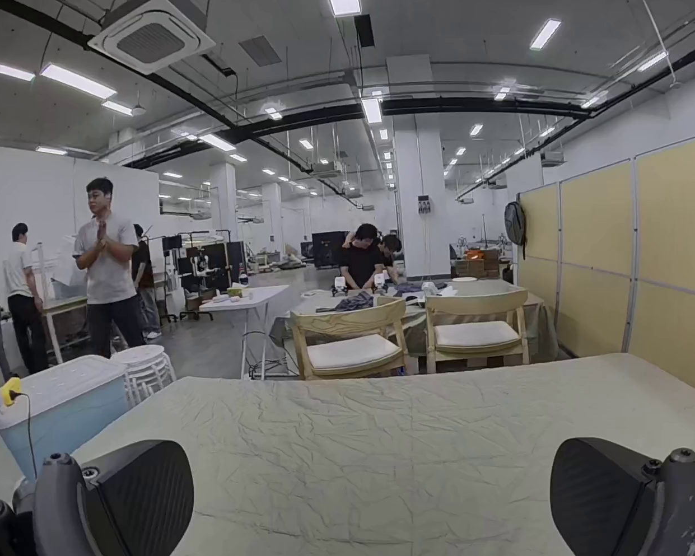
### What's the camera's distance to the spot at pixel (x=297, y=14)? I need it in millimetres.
Around 4453 mm.

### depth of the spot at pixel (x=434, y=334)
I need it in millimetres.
Around 1734 mm.

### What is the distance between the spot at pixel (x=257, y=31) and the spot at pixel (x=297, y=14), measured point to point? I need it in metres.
Around 0.909 m.

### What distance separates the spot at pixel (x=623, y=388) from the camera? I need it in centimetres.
Around 73.7 cm.

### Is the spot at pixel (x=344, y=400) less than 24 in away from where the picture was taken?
Nope.

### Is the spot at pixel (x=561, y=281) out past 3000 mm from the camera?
Nope.

